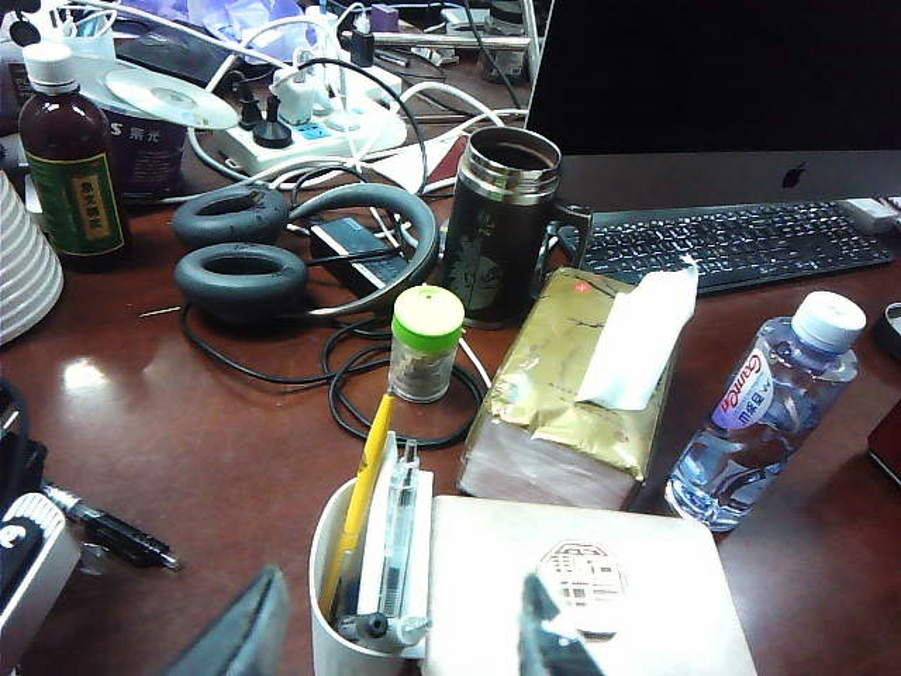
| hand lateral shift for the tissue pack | right: 0.053 m |
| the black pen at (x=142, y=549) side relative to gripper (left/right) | left |
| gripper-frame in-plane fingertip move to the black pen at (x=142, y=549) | left: 0.175 m; down: 0.215 m |
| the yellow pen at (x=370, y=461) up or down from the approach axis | down |
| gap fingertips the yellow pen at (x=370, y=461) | 0.212 m |
